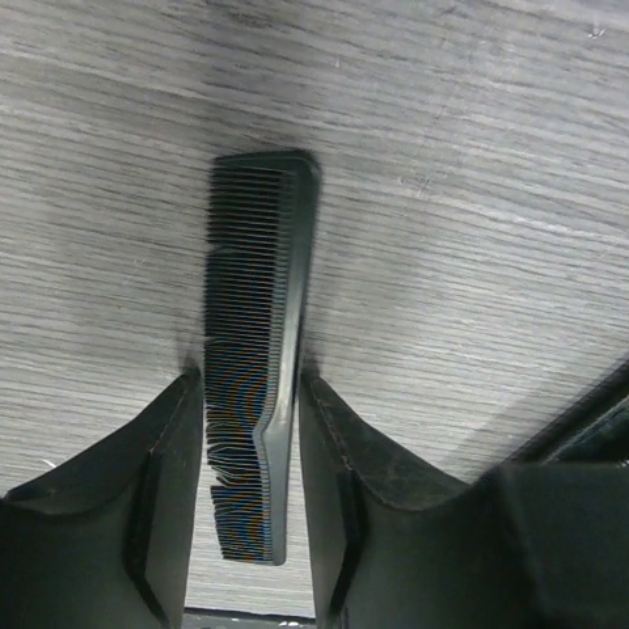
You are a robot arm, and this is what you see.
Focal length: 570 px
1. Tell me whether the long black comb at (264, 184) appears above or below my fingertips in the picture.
Above.
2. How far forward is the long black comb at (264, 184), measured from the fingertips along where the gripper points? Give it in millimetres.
6 millimetres forward.
